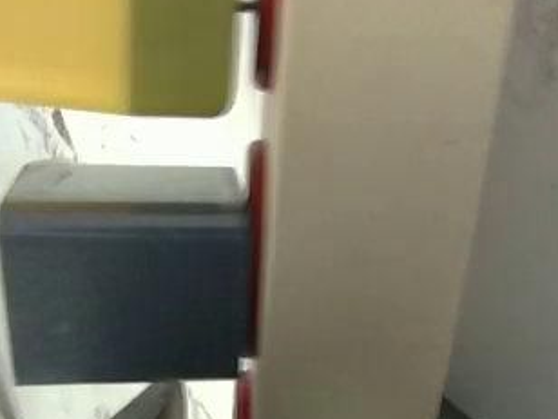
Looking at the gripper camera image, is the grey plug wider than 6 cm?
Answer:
no
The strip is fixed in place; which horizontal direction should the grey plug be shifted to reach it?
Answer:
right
